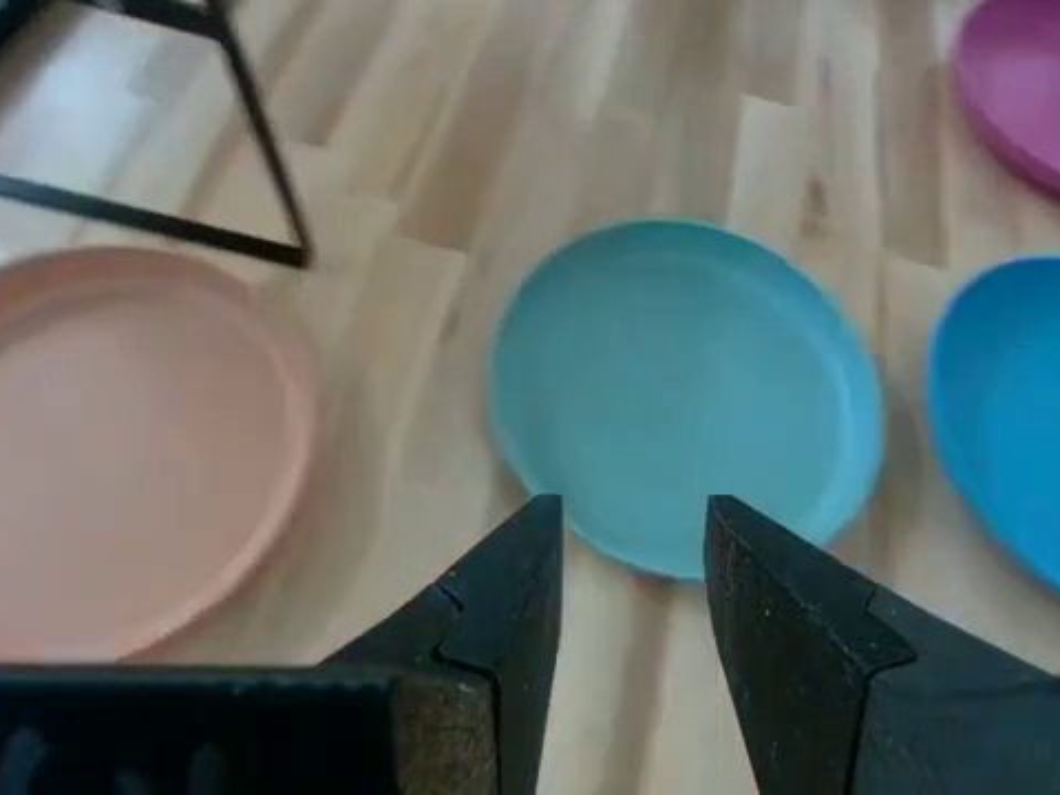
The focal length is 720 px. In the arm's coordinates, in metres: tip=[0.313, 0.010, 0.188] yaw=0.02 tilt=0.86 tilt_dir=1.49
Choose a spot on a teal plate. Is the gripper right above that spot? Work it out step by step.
Teal plate: pixel (685, 398)
Spot straight below the gripper: (545, 693)
Offset right in the image ≈ 0.065 m
Offset up in the image ≈ 0.135 m
Image right, in the arm's axes = (cos(yaw), sin(yaw)) = (cos(0.02), sin(0.02)) = (1.000, 0.020)
Image up, in the arm's axes = (-sin(yaw), cos(yaw)) = (-0.020, 1.000)
Move = offset right × image right + offset up × image up = 0.065 × (1.000, 0.020) + 0.135 × (-0.020, 1.000) = (0.062, 0.136) m
Target = tip + move = (0.313, 0.010) + (0.062, 0.136) = (0.375, 0.146) m
Distance to move = √(0.062² + 0.136²) = 0.149 m
Lined up (within 0.02 m)? 0.149 ≥ 0.02, so no
